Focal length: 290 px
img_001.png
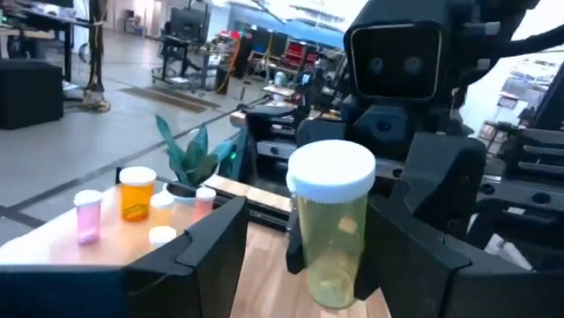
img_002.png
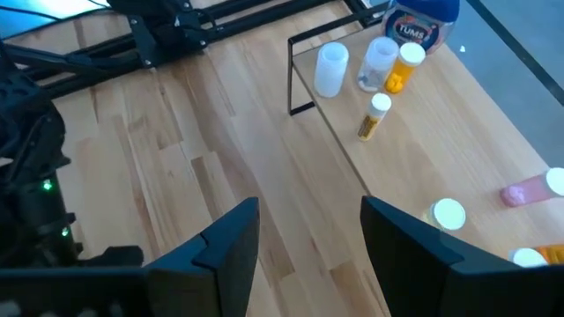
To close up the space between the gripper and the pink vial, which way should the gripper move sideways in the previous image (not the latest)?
Left.

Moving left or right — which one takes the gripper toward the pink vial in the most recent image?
Right.

